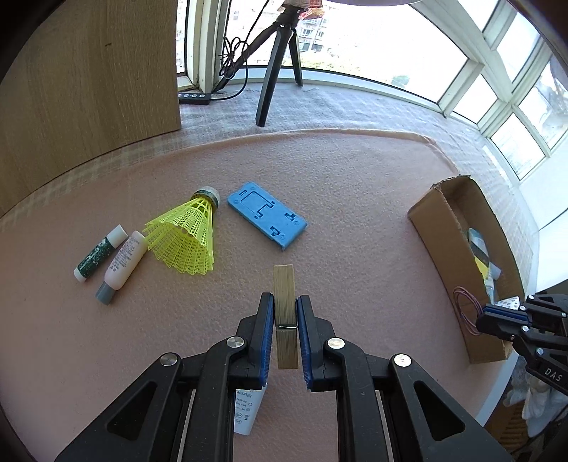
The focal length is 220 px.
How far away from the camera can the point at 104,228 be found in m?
0.170

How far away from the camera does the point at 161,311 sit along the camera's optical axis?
0.156m

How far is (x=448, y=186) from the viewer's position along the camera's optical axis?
0.251 metres

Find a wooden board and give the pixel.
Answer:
[92,71]

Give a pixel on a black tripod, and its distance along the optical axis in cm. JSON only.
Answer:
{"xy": [277, 60], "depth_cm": 22.6}

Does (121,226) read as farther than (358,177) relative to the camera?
No

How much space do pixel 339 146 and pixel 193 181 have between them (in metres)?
0.208

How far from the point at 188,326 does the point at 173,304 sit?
22 millimetres

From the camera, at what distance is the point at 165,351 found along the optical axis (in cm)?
14.3

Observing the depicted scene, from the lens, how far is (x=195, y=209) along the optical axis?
6.17 inches

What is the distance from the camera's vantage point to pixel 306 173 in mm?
252

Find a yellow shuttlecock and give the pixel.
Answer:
(186, 238)

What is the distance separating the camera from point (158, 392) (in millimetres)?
49

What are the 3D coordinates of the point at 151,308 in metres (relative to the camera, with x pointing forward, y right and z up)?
(0.154, -0.114, -0.056)

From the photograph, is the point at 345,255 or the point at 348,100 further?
the point at 348,100

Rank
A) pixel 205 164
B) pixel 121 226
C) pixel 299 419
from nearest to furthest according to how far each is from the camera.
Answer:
pixel 299 419, pixel 121 226, pixel 205 164

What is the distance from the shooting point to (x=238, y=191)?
21.6cm

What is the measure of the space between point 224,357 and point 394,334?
186 millimetres

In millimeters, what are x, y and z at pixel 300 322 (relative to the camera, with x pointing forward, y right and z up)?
(98, 7, -38)

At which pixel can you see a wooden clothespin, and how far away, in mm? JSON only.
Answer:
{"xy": [285, 295], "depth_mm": 117}

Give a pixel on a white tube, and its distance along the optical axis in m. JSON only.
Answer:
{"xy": [124, 261], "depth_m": 0.148}

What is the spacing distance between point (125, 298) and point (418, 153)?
51.0cm

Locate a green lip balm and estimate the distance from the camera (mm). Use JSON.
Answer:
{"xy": [99, 254], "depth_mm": 147}
